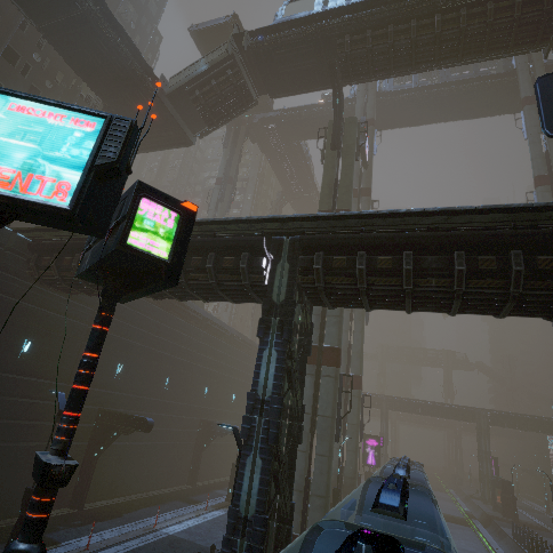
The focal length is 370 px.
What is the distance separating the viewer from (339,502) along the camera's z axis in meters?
27.2

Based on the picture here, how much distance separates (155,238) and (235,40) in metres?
25.3

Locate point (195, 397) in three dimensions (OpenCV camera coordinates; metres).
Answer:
(-6.96, 10.19, 31.45)

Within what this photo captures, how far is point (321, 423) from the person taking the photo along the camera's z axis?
1965cm

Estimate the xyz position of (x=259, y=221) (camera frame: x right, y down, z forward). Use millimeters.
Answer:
(-597, -1916, 12351)

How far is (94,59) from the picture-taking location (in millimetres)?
23498

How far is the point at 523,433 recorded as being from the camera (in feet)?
271

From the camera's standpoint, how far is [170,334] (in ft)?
90.1

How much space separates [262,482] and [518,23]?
25.7 m

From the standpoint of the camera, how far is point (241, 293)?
13.7m

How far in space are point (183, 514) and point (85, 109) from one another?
24.2 metres

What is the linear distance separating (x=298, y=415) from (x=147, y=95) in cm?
2470

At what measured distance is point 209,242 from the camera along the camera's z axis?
43.5 ft

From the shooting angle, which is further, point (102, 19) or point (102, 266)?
point (102, 19)

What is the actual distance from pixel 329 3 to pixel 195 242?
20.3m

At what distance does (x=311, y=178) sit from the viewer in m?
58.6

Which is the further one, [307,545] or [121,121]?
[307,545]

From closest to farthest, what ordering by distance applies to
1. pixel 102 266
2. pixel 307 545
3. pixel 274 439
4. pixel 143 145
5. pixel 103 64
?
pixel 102 266, pixel 274 439, pixel 307 545, pixel 103 64, pixel 143 145

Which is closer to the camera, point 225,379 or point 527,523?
point 225,379

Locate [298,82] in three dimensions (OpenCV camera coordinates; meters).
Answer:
(1.61, -14.61, 26.84)

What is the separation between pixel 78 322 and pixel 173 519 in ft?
39.9

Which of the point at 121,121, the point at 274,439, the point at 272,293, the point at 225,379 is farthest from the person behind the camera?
the point at 225,379

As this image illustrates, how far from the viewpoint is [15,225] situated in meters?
26.7
